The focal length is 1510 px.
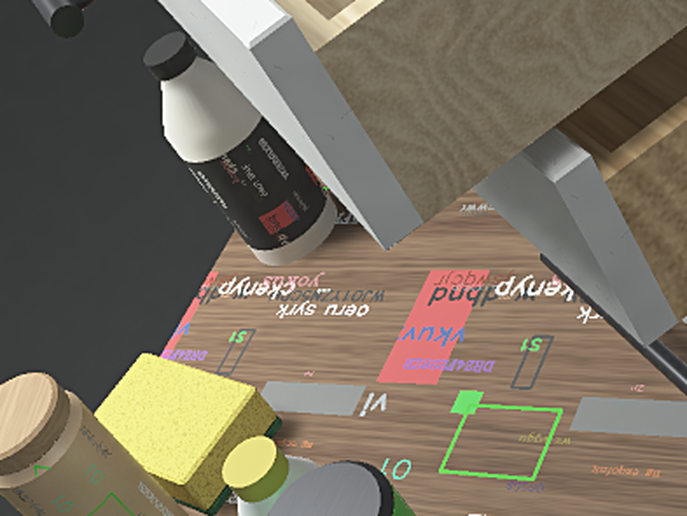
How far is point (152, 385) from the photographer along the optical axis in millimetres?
920

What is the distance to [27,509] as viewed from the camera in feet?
2.52

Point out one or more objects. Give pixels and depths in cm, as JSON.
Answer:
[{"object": "sponge", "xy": [186, 425], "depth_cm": 87.8}, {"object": "bottle", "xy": [240, 156], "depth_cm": 94.4}, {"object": "jar", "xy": [88, 494], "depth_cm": 76.6}]

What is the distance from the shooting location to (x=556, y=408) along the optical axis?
795 millimetres

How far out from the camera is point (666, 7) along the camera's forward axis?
382 mm

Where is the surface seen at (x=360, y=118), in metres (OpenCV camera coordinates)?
(0.004, -0.033, 0.363)

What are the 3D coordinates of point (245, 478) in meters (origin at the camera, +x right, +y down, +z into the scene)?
(-0.047, 0.105, 0.721)

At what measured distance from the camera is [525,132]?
38.3cm

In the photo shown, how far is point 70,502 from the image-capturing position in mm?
763

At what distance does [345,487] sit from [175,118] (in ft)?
1.16

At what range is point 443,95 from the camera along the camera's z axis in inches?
14.51

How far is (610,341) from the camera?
80.9 cm
